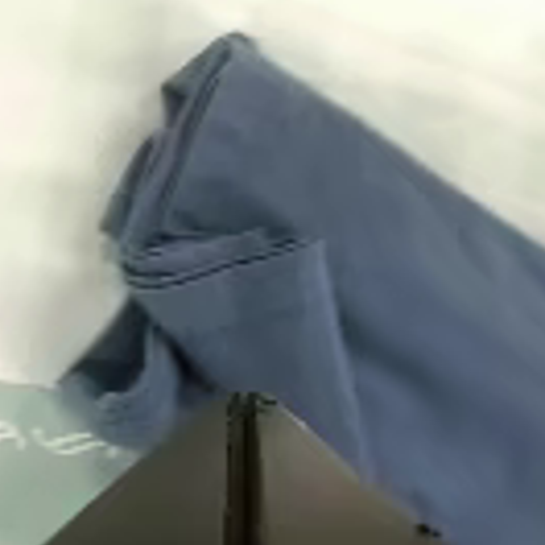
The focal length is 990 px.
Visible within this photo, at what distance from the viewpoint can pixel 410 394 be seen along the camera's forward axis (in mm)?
409

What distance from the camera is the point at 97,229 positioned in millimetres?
367

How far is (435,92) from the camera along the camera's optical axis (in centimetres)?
45.2

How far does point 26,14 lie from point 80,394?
0.141 meters

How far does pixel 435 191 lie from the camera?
1.401ft

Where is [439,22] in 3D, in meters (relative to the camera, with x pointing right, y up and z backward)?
(0.077, 0.115, -0.459)

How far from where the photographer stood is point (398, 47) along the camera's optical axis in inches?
17.55

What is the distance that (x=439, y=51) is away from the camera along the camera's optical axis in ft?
1.500

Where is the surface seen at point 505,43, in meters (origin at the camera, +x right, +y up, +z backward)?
(0.112, 0.110, -0.477)

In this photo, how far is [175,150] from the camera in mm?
372

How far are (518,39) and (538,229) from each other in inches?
3.66

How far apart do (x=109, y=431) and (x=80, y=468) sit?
0.017 m

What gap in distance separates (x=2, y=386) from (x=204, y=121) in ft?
0.400

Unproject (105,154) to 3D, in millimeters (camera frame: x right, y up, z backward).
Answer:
(-63, 44, -372)

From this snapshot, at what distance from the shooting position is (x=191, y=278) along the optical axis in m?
0.363

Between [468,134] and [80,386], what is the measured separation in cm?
21.7

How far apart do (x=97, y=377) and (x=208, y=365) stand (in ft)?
0.134

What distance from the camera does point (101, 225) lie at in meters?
0.367
